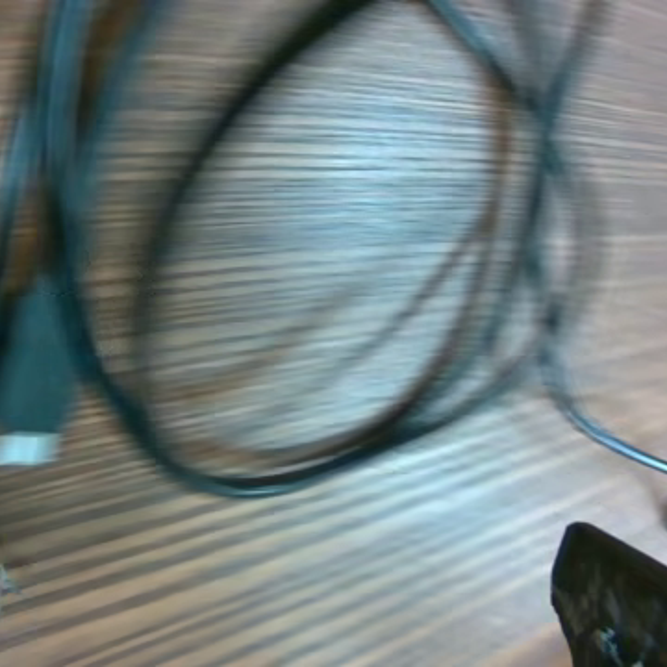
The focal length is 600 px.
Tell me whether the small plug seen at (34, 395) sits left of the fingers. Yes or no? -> yes
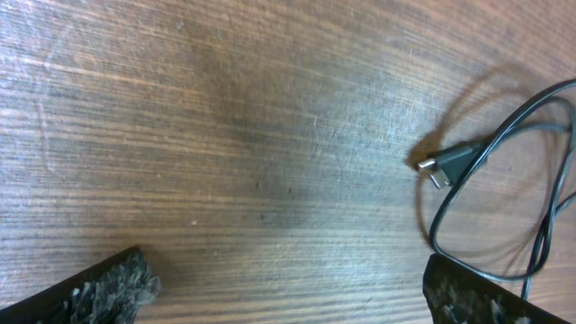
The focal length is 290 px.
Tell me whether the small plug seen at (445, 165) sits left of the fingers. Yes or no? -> no
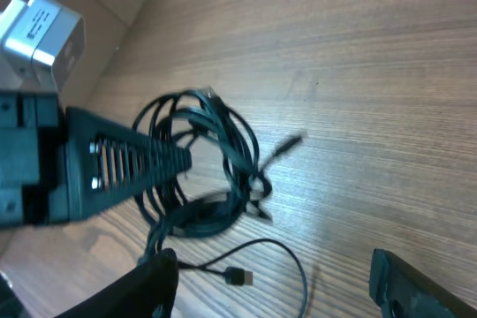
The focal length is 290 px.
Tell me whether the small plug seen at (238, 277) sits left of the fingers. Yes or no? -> yes
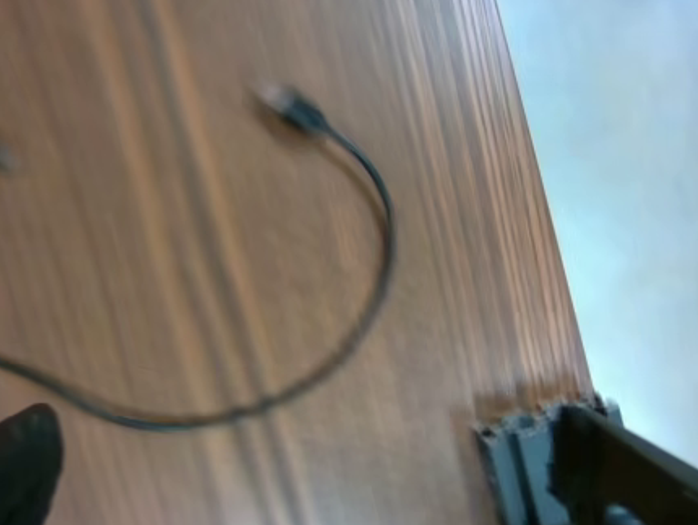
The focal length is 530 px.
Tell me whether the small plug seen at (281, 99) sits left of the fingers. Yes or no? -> yes
